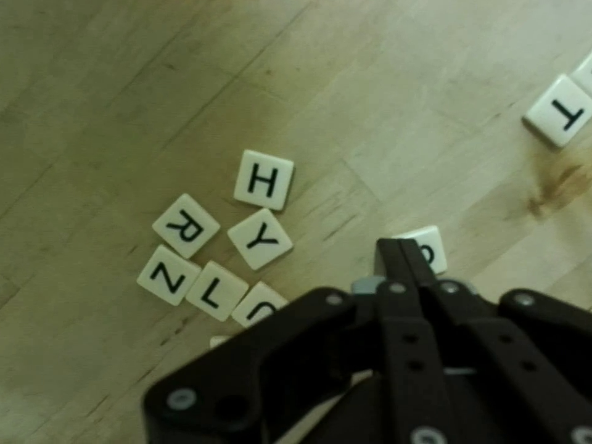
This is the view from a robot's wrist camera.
Input: Width of the block located at (267, 170) please.
Output: Around 0.019 metres, I'd say.
Input: Width of the tile located at (187, 227) please.
Output: Around 0.018 metres, I'd say.
Input: From where this photo was taken, how far away is the block located at (267, 170)?
Output: It's 0.164 metres away.
